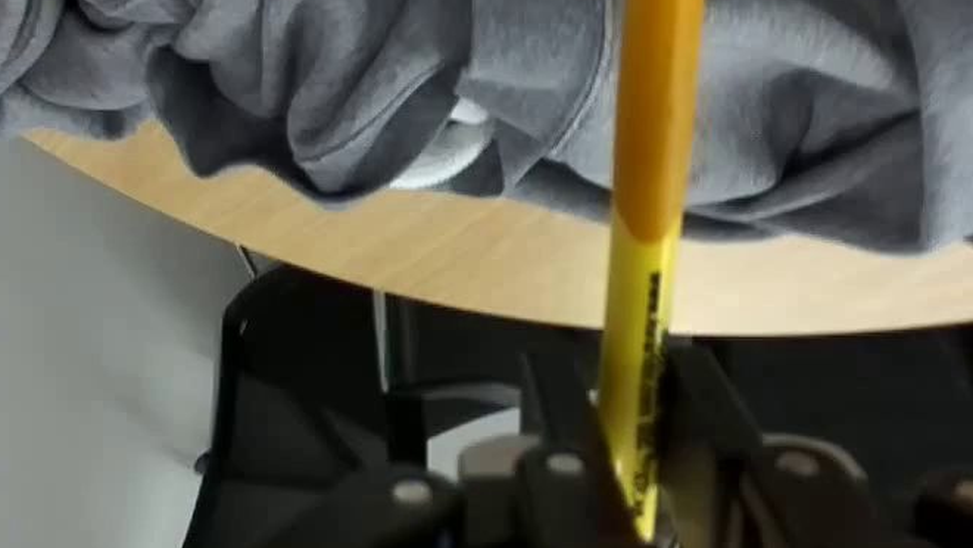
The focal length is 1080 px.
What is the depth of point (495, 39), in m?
0.350
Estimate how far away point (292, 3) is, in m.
0.379
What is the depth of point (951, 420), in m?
1.220
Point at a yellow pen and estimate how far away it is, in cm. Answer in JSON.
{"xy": [663, 44], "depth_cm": 14.0}
